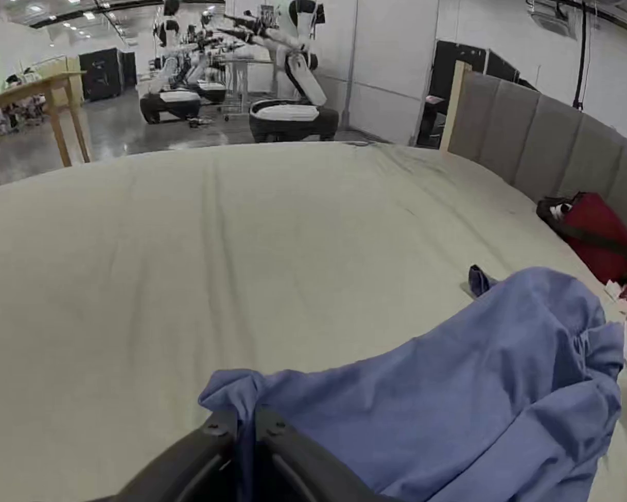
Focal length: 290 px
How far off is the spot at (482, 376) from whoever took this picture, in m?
About 0.203 meters.

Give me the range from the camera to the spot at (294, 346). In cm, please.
About 24.2 centimeters.

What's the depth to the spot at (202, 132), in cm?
About 264.7 centimeters.

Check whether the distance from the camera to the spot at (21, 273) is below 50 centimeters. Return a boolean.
True

